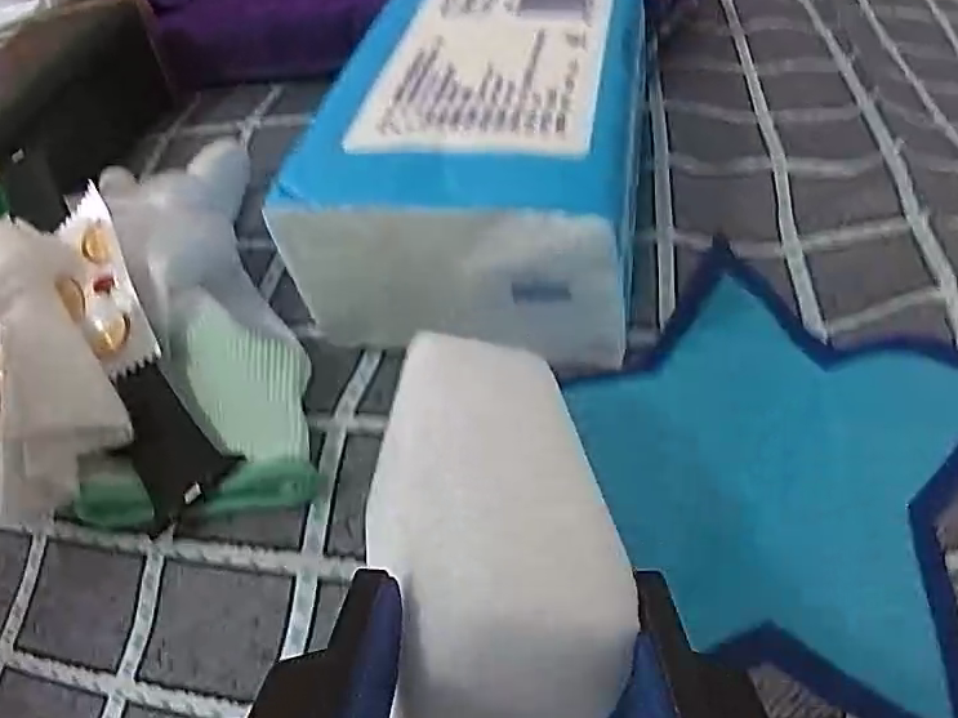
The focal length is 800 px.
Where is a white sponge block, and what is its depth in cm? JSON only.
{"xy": [494, 547], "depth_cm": 11.1}
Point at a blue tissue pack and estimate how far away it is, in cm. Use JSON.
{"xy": [481, 134], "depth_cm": 19.3}
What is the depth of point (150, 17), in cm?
30.9
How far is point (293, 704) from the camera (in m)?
0.082
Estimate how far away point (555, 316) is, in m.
0.202
